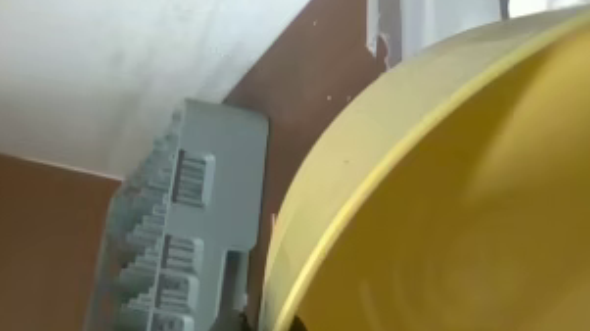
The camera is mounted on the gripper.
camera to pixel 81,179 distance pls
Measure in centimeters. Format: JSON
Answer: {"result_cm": 130.5}
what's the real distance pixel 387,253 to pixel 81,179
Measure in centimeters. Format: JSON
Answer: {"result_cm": 126.5}
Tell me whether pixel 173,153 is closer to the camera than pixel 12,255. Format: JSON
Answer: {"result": true}
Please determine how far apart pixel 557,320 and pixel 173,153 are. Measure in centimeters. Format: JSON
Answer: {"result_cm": 60.2}
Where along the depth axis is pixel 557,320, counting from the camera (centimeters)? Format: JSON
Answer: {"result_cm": 14.8}
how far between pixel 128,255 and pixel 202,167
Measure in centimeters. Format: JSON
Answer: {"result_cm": 35.9}
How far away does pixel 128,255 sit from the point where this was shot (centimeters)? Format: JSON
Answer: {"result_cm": 99.1}
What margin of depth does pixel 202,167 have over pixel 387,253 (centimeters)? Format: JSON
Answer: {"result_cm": 57.2}
